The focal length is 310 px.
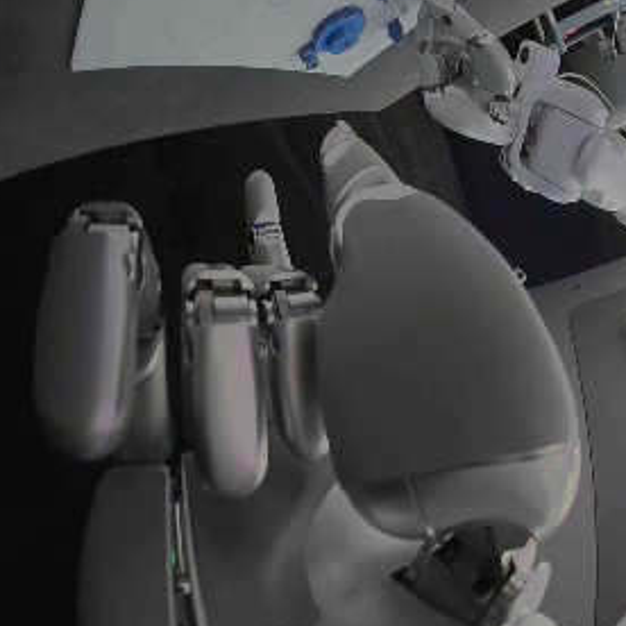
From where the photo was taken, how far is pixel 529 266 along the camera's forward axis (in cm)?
224.1

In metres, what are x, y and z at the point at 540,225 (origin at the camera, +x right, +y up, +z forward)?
(1.947, 0.517, 2.102)

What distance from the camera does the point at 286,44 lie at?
254 mm

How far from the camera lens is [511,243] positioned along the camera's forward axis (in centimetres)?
227.0

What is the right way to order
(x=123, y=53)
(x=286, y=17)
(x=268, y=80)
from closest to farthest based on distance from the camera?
(x=123, y=53) < (x=286, y=17) < (x=268, y=80)

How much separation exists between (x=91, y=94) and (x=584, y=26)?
1.751 metres

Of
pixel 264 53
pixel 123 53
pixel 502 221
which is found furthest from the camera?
pixel 502 221

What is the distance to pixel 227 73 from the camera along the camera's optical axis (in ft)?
0.873

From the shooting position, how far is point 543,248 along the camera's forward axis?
213.9 centimetres

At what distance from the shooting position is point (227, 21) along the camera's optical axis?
18.5 centimetres

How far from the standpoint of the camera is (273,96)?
1.228ft

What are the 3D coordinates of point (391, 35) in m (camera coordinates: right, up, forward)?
(0.094, 0.268, 0.296)

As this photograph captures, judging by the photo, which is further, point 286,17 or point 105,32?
point 286,17

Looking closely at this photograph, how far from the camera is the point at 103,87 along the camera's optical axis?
18.3cm

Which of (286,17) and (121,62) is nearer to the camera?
(121,62)

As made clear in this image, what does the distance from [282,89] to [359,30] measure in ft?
0.468

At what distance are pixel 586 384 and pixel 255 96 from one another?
6.440 feet

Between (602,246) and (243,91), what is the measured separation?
3000mm

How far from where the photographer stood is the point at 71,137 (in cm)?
21.1

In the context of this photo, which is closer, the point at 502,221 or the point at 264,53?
the point at 264,53

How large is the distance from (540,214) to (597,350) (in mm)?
1123

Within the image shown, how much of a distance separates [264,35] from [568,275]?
293.2 centimetres

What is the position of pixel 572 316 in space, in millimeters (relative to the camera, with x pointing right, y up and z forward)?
(1816, -112, 1687)
